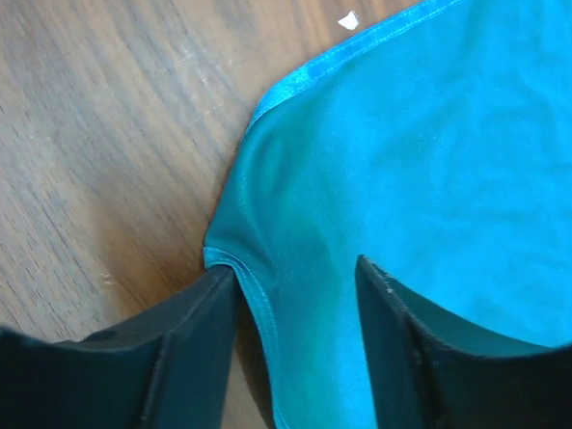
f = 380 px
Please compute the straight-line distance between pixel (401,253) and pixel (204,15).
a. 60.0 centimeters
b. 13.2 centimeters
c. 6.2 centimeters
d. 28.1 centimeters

b

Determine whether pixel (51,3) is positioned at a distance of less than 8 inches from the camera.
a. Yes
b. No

a

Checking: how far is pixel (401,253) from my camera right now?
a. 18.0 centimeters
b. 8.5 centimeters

a

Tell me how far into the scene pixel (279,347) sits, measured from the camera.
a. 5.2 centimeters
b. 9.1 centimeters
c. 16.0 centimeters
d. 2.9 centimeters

c

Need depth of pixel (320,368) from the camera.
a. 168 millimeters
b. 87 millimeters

a

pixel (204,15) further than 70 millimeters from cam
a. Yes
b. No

a

